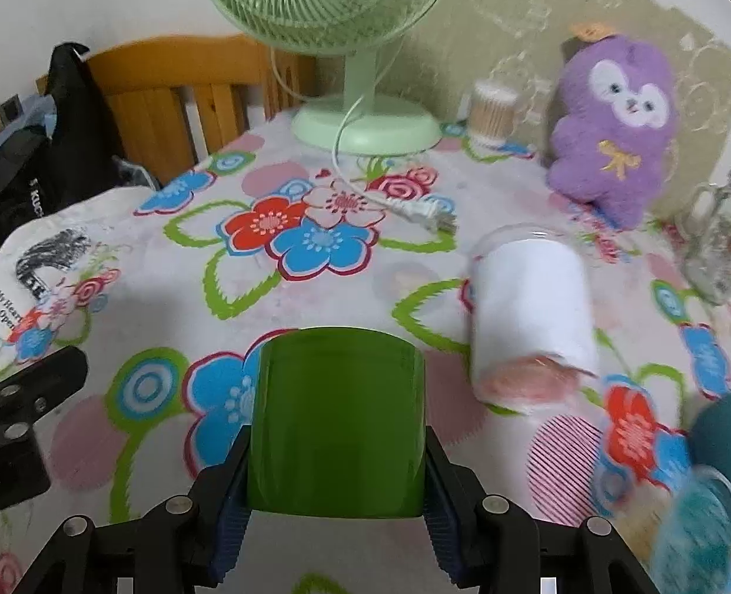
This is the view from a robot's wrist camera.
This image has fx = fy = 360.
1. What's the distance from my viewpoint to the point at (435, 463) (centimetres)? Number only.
8.8
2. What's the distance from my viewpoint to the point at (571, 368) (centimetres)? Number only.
14.0
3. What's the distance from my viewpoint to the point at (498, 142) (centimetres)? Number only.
39.6
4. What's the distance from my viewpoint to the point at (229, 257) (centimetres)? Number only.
24.2
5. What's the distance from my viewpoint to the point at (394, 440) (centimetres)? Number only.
8.2
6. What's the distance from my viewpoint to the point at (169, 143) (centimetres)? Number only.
64.6
